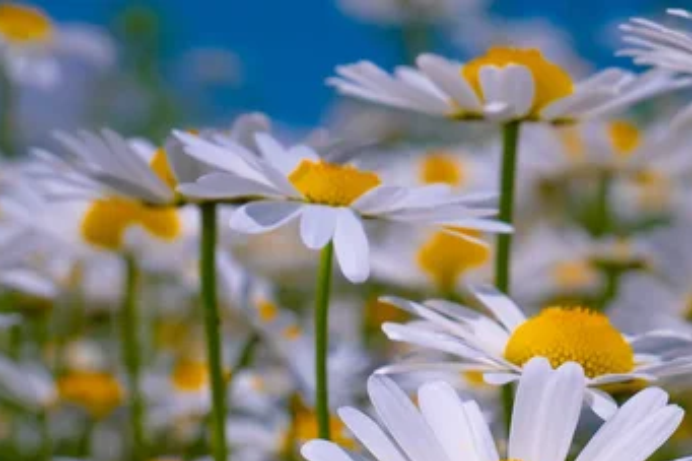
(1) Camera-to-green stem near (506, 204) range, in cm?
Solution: 29.9
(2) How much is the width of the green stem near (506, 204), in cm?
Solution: 0.2
